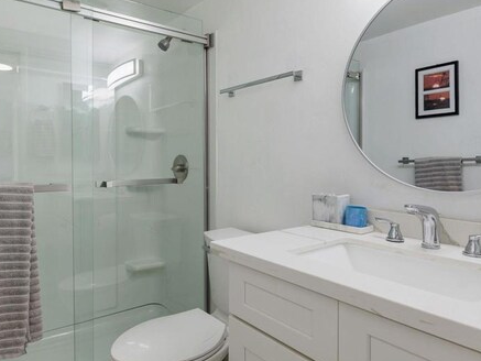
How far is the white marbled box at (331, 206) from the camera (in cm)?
133.3
